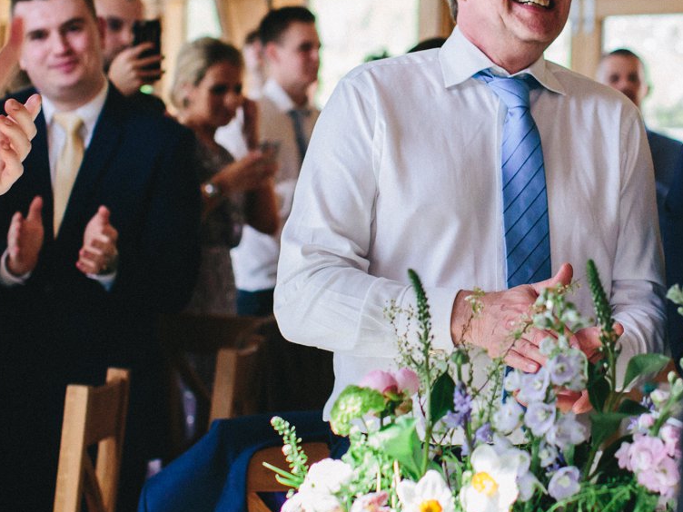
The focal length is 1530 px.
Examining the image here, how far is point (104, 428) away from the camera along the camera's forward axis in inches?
108

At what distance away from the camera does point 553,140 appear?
254 centimetres

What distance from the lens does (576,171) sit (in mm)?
2530

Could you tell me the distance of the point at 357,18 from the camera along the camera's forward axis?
9.66 metres

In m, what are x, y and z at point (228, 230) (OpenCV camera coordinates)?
(-0.32, -0.08, 4.46)

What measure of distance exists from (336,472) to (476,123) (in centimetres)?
110

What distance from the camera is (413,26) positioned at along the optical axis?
30.5ft

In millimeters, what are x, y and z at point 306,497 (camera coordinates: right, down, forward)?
(-32, 237, 1541)

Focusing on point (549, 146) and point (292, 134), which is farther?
point (292, 134)

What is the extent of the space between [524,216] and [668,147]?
251cm

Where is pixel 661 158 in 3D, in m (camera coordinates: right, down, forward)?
(1.03, -0.31, 4.85)

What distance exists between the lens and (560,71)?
8.63ft

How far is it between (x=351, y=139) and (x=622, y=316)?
52 centimetres

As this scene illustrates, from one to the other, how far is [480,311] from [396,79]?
2.06 feet

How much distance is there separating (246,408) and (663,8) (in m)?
5.32

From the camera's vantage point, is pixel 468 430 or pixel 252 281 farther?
pixel 252 281

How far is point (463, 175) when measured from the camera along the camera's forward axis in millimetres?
2485

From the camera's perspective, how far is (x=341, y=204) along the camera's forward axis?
2460 millimetres

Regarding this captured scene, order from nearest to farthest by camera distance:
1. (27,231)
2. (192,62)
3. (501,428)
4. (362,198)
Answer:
1. (501,428)
2. (362,198)
3. (27,231)
4. (192,62)

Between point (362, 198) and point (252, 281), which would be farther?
point (252, 281)

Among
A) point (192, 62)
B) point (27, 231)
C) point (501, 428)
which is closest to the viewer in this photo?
point (501, 428)

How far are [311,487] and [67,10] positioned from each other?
2.52 m

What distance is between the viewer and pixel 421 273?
2458 mm
